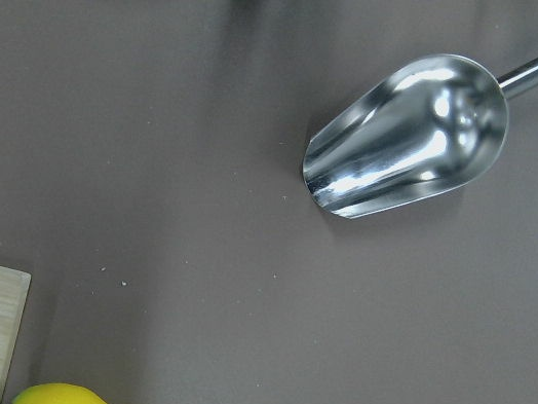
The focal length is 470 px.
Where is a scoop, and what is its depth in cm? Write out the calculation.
Pixel: (405, 135)
Edges: (406, 65), (465, 184)
Apparent size = sqrt((465 - 406)^2 + (184 - 65)^2) = 133 px
Real size: about 9.9 cm
Depth = focal length * real size / apparent size = 470 * 9.9 / 133 = 35.0 cm
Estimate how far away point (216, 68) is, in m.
0.376
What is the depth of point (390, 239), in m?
0.383
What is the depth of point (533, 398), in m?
0.390
